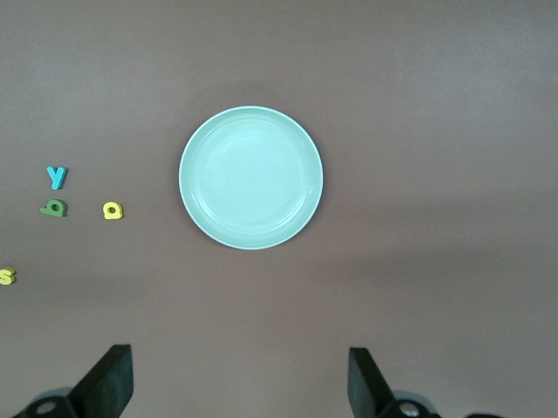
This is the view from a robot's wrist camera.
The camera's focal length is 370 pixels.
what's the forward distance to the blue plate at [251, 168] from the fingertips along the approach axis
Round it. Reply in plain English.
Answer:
37 cm along the approach axis.
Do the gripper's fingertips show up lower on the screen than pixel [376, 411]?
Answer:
No.
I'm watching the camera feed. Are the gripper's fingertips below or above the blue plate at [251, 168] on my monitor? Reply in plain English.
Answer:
In the picture, the gripper's fingertips are below the blue plate at [251, 168].
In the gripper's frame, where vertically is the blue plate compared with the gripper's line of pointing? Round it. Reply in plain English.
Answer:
A correction of 9 cm up.
